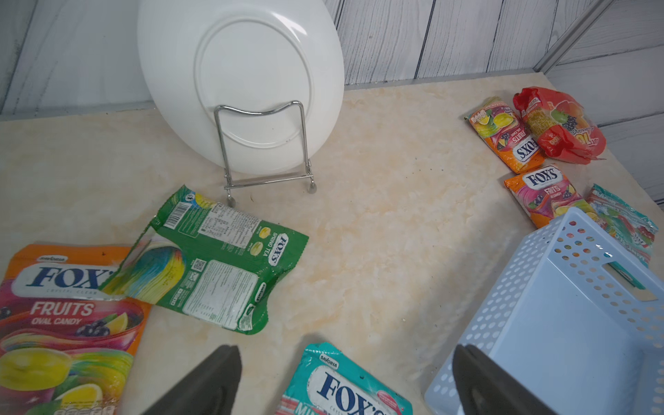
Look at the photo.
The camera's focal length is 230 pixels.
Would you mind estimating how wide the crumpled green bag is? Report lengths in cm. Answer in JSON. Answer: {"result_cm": 15.3}
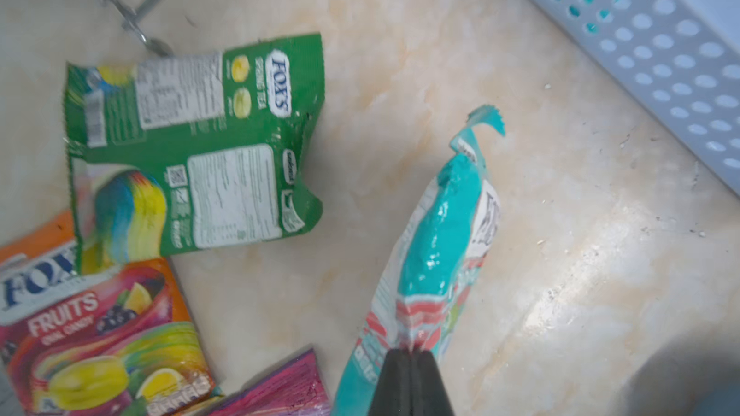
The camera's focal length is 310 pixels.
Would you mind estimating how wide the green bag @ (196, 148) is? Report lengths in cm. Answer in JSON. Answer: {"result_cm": 15.7}
